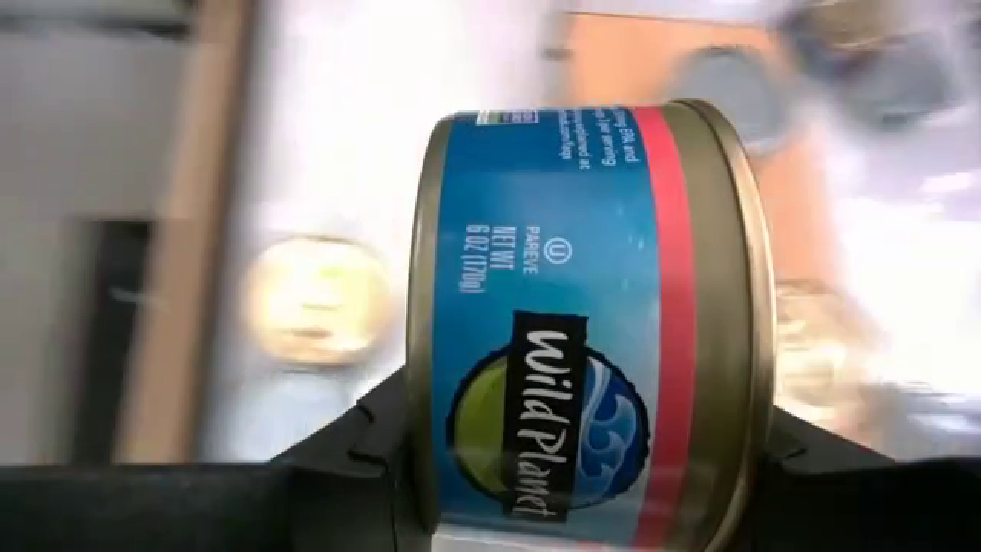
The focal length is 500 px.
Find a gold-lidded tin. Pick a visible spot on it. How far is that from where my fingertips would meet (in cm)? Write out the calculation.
Where the fingertips would meet: pixel (541, 368), depth ≈ 11.0 cm
Gold-lidded tin: pixel (721, 431), depth ≈ 6.2 cm
Ahead = object depth - fingertip depth = 6.2 - 11.0 = -4.8 cm
Right of the fingertips ≈ 1.8 cm
Down from the fingertips ≈ 0.0 cm
Straight-line distance = √(ahead² + right² + down²) = √((-4.8)² + 1.8² + 0.0²) = 5.1 cm
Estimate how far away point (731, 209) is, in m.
0.07
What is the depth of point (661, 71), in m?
0.40
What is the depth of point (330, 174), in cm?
39.2
